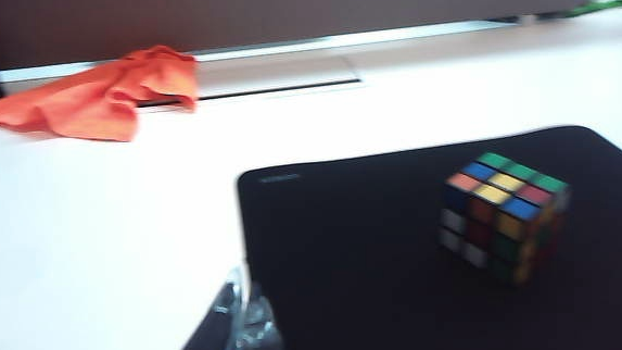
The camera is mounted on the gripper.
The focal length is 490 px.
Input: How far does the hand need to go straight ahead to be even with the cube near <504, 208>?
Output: 178 mm
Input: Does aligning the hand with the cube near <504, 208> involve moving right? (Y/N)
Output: Y
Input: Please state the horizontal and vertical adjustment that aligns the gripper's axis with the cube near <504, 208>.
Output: right 143 mm, then down 128 mm
